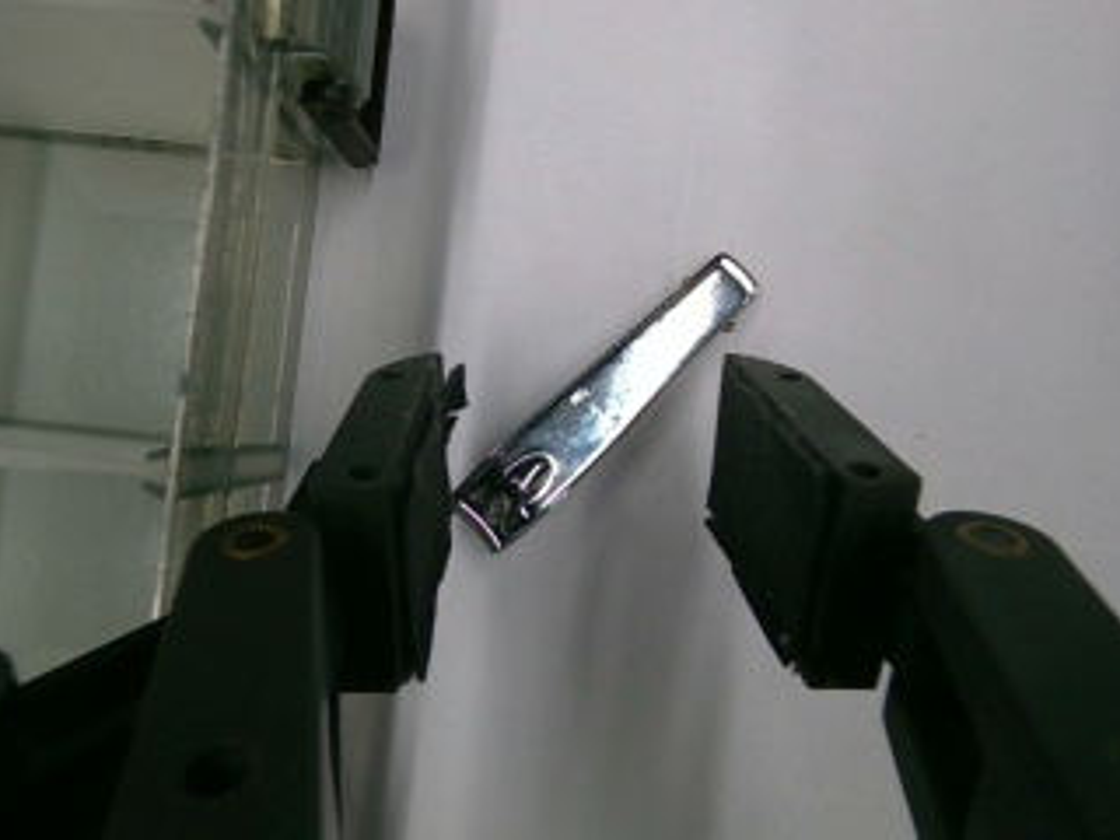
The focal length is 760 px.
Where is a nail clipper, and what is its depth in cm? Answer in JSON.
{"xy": [600, 400], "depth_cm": 11.2}
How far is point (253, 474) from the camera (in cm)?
10.4
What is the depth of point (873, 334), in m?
0.120
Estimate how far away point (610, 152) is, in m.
0.120
